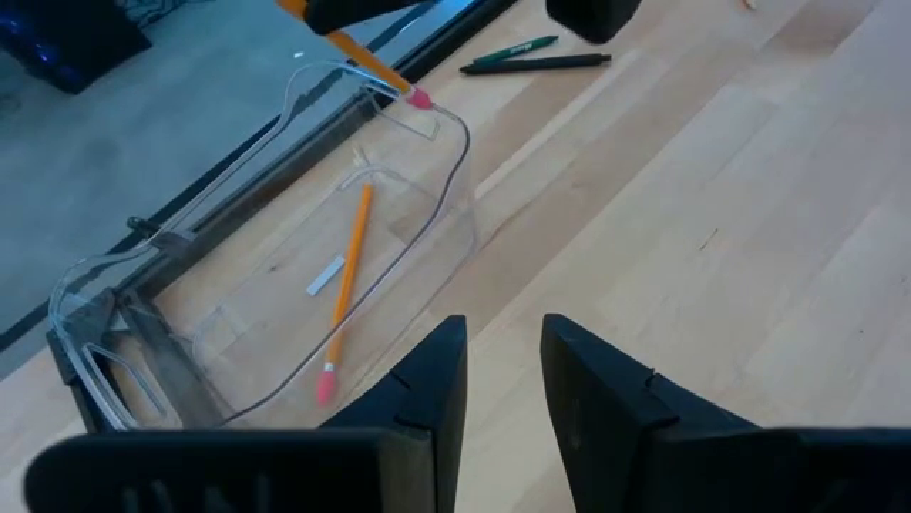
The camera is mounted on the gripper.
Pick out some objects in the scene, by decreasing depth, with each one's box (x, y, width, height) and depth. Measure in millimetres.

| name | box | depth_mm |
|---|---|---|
| black pen | [460, 53, 151, 23] | 439 |
| clear plastic bin | [50, 63, 425, 366] | 378 |

